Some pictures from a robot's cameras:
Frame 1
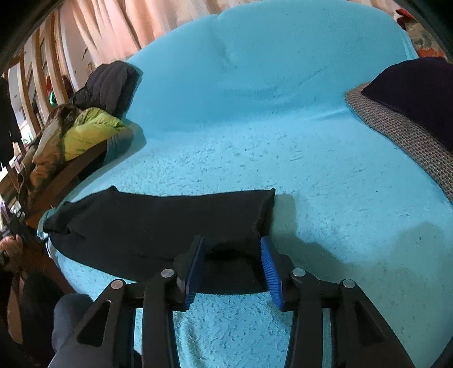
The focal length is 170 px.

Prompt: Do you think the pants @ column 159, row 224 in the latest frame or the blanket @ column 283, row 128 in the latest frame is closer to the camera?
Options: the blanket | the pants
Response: the pants

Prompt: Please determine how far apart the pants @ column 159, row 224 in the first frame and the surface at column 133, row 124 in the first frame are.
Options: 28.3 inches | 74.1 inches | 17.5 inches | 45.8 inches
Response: 28.3 inches

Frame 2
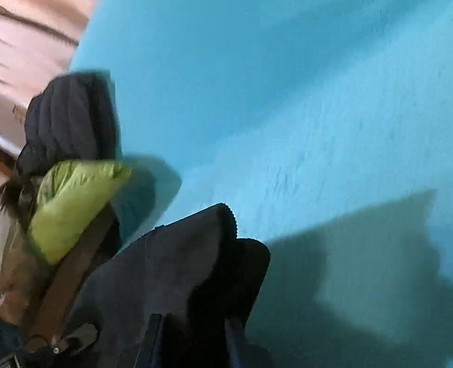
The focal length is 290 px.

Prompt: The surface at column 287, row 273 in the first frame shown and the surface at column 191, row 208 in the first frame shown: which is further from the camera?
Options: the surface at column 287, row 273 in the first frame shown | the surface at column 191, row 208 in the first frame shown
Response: the surface at column 191, row 208 in the first frame shown

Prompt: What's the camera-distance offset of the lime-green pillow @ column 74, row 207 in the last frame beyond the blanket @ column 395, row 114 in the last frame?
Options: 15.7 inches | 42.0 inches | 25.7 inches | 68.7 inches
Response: 15.7 inches

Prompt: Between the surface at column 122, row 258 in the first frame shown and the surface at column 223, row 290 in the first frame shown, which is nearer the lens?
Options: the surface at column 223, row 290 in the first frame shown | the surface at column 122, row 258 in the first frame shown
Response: the surface at column 223, row 290 in the first frame shown

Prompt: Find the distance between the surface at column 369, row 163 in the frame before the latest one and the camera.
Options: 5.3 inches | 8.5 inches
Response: 8.5 inches

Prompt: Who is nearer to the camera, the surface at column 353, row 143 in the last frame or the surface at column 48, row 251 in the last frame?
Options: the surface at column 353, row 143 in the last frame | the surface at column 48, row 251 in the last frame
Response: the surface at column 353, row 143 in the last frame

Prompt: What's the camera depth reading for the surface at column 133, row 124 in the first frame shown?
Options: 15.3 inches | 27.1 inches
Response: 27.1 inches

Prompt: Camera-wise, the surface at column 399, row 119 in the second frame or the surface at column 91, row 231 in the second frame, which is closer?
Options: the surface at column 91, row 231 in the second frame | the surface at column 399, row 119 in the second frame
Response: the surface at column 399, row 119 in the second frame

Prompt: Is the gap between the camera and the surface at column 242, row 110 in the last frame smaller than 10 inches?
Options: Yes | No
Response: No

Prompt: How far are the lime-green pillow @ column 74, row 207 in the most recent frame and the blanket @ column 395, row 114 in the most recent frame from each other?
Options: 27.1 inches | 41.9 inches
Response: 27.1 inches

